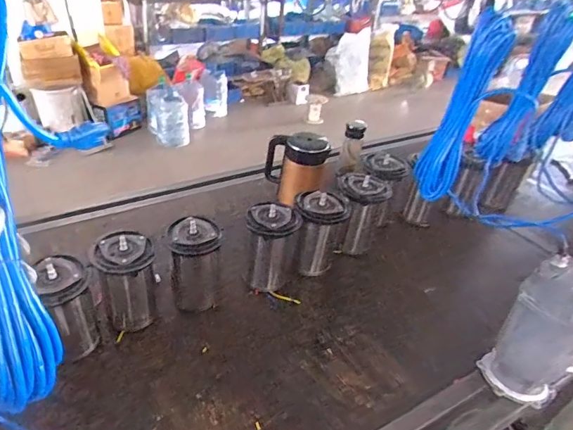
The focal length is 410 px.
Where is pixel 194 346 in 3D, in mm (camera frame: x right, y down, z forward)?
(-218, 308, 932)

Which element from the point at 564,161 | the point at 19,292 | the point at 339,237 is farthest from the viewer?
the point at 564,161

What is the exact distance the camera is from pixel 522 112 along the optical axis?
102.8cm

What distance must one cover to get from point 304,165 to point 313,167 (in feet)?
0.11

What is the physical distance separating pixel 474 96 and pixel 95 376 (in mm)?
1004

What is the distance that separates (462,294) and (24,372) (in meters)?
1.37

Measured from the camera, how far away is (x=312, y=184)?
4.626 feet

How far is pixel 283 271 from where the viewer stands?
1099 millimetres

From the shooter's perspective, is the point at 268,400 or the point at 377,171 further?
the point at 377,171

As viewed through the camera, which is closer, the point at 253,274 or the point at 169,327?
the point at 169,327

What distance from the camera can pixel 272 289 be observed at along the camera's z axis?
1.08m

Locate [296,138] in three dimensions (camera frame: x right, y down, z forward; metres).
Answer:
(0.024, -0.249, 1.371)

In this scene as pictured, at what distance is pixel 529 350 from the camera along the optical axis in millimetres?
867

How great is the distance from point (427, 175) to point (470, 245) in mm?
522

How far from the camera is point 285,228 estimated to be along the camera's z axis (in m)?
1.04

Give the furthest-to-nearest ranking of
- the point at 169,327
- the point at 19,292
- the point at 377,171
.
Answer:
the point at 377,171
the point at 169,327
the point at 19,292

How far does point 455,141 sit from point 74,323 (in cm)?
90.2

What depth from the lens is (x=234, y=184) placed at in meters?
1.57

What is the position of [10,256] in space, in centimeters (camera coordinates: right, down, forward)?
(-23.0, 3.5, 31.2)

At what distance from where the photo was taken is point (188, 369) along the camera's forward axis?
88.1cm

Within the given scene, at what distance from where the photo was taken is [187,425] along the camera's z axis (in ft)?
2.46

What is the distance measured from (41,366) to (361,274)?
1125mm

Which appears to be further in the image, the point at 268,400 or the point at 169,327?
the point at 169,327
